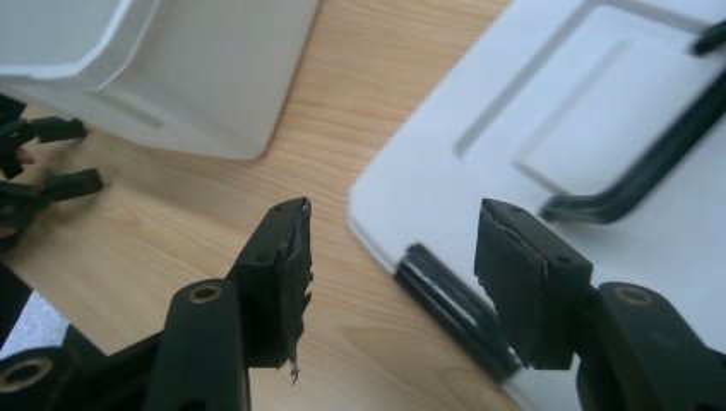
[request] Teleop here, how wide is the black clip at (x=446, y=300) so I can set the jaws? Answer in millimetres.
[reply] about 20 mm
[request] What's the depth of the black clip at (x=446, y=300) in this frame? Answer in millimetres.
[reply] about 168 mm
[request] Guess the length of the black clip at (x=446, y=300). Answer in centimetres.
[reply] about 6.7 cm
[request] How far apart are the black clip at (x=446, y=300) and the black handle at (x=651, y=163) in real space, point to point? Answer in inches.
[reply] about 3.7 in
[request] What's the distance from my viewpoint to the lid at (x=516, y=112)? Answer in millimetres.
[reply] about 185 mm
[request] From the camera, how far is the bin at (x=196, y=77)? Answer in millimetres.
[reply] about 206 mm
